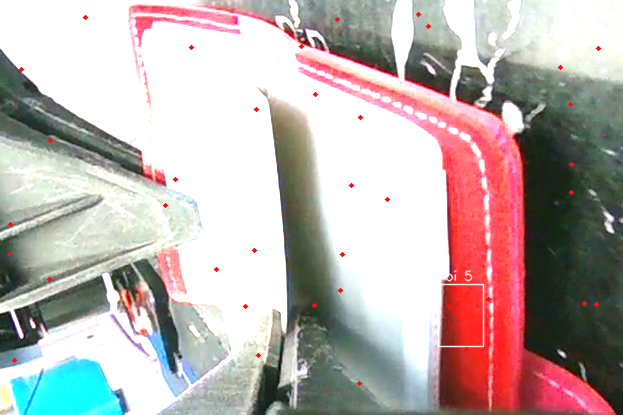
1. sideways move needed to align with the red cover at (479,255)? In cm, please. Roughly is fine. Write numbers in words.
Right three centimetres.
